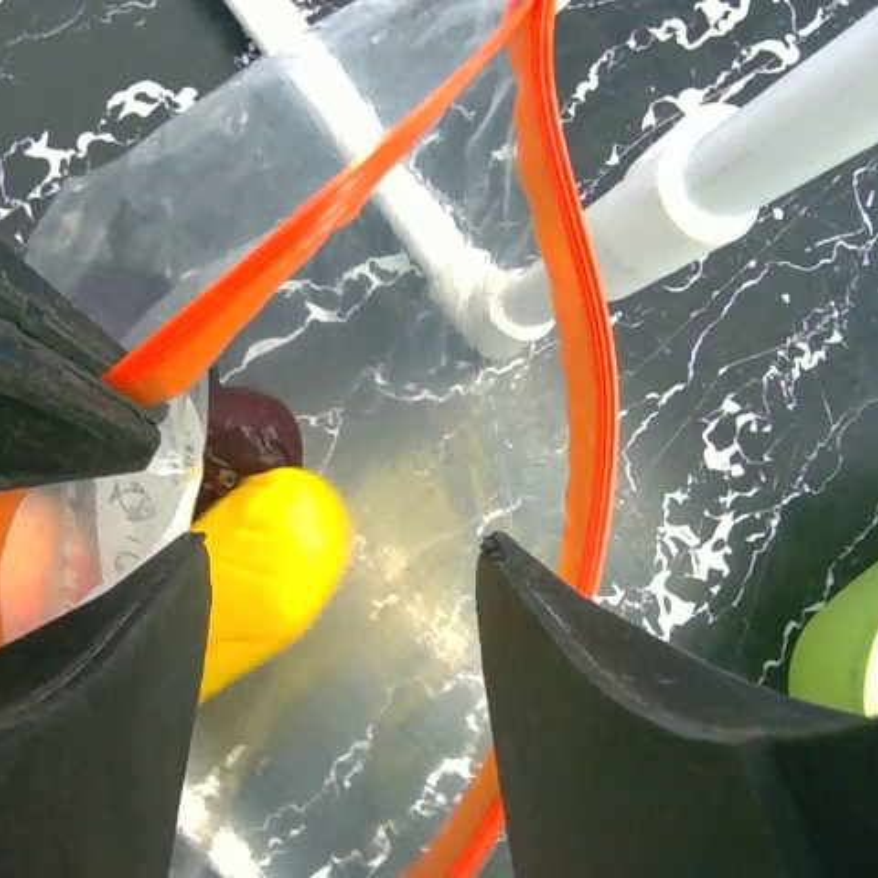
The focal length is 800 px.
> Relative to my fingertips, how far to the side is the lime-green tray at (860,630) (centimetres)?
right: 22.7
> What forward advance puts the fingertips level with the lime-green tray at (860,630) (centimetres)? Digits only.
7.7
